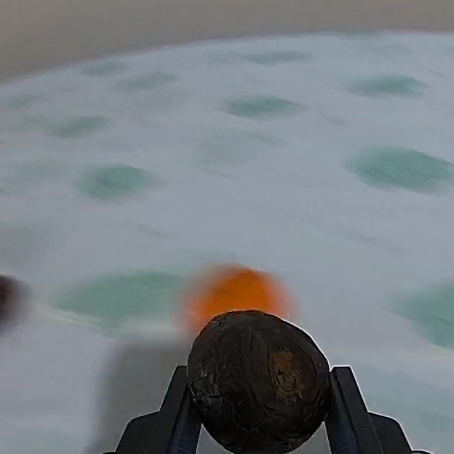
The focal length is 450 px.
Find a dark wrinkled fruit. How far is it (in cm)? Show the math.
Location: (259, 376)
Endpoints: (188, 383), (328, 383)
Size in the image = 328 - 188 = 140 px
Real size ≈ 3.5 cm
Depth = focal length · real size / size in the image = 450 · 3.5 / 140 = 11.2 cm
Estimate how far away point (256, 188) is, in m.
0.285
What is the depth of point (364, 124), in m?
0.329
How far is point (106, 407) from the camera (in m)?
0.184
